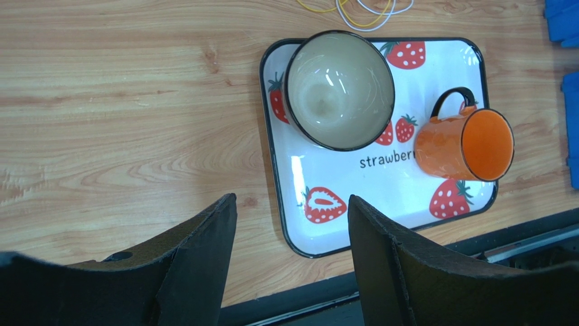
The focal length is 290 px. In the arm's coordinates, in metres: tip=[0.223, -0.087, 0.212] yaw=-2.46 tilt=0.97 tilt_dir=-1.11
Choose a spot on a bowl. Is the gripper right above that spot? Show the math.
Bowl: pixel (338, 82)
Going straight down, the gripper lands at: (238, 190)
Error right in the image ≈ 0.115 m
Error up in the image ≈ 0.134 m
Image right, in the arm's axes = (cos(yaw), sin(yaw)) = (cos(-2.46), sin(-2.46)) = (-0.777, -0.630)
Image up, in the arm's axes = (-sin(yaw), cos(yaw)) = (0.630, -0.777)
Move = error right · image right + error up · image up = 0.115 · (-0.777, -0.630) + 0.134 · (0.630, -0.777) = (-0.005, -0.177) m
New position = tip + move = (0.223, -0.087) + (-0.005, -0.177) = (0.218, -0.264) m
Length of the move = √((-0.005)² + (-0.177)²) = 0.177 m
Lined up (within 0.02 m)? 0.177 ≥ 0.02, so no
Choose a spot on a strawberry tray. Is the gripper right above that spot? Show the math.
Strawberry tray: pixel (320, 174)
Going straight down, the gripper lands at: (238, 190)
Error right in the image ≈ 0.103 m
Error up in the image ≈ 0.021 m
Image right, in the arm's axes = (cos(yaw), sin(yaw)) = (cos(-2.46), sin(-2.46)) = (-0.777, -0.630)
Image up, in the arm's axes = (-sin(yaw), cos(yaw)) = (0.630, -0.777)
Move = error right · image right + error up · image up = 0.103 · (-0.777, -0.630) + 0.021 · (0.630, -0.777) = (-0.067, -0.081) m
New position = tip + move = (0.223, -0.087) + (-0.067, -0.081) = (0.156, -0.168) m
Length of the move = √((-0.067)² + (-0.081)²) = 0.105 m
Lined up (within 0.02 m)? 0.105 ≥ 0.02, so no
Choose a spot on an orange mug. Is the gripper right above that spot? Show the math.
Orange mug: pixel (457, 155)
Going straight down, the gripper lands at: (238, 190)
Error right in the image ≈ 0.248 m
Error up in the image ≈ 0.046 m
Image right, in the arm's axes = (cos(yaw), sin(yaw)) = (cos(-2.46), sin(-2.46)) = (-0.777, -0.630)
Image up, in the arm's axes = (-sin(yaw), cos(yaw)) = (0.630, -0.777)
Move = error right · image right + error up · image up = 0.248 · (-0.777, -0.630) + 0.046 · (0.630, -0.777) = (-0.164, -0.192) m
New position = tip + move = (0.223, -0.087) + (-0.164, -0.192) = (0.059, -0.279) m
Length of the move = √((-0.164)² + (-0.192)²) = 0.253 m
Lined up (within 0.02 m)? 0.253 ≥ 0.02, so no
